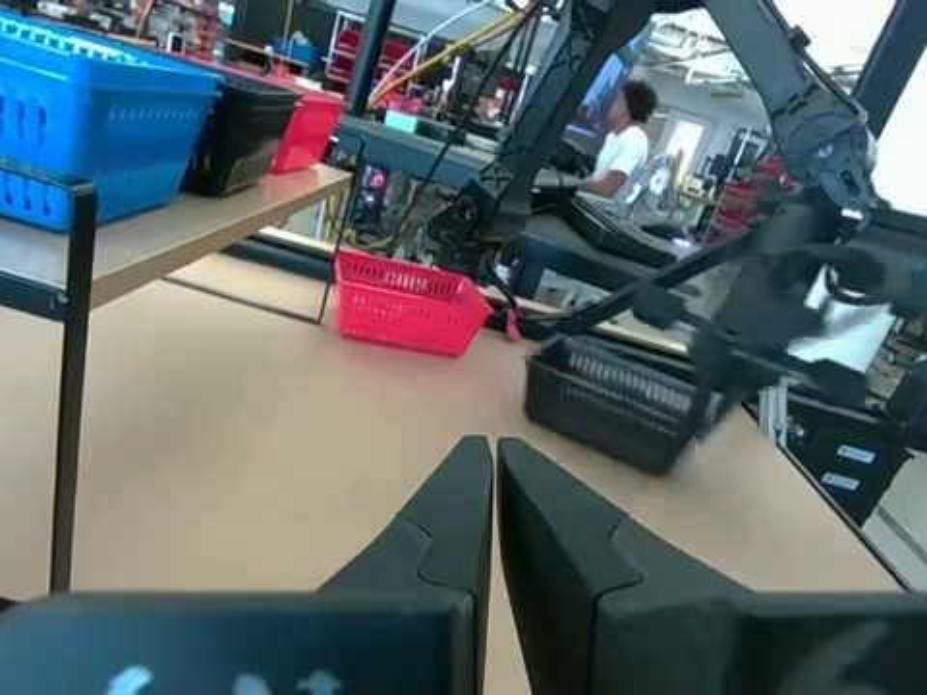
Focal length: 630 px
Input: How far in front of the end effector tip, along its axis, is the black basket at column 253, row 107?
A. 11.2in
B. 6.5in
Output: A.
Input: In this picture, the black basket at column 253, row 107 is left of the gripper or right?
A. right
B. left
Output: B.
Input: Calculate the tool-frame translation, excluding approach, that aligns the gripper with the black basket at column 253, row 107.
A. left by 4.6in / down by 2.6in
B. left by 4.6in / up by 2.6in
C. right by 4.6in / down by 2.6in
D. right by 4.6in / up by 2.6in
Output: B.
